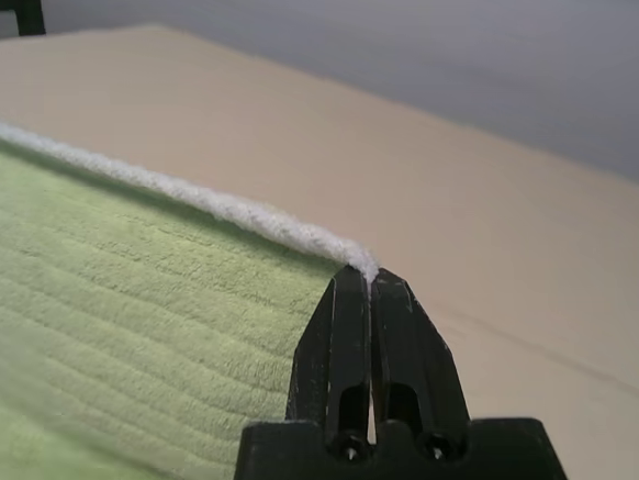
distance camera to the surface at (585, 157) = 42.6in
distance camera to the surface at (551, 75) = 40.6in
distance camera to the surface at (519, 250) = 17.8in
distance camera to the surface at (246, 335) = 5.8in
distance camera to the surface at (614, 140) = 40.9in
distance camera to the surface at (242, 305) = 5.9in
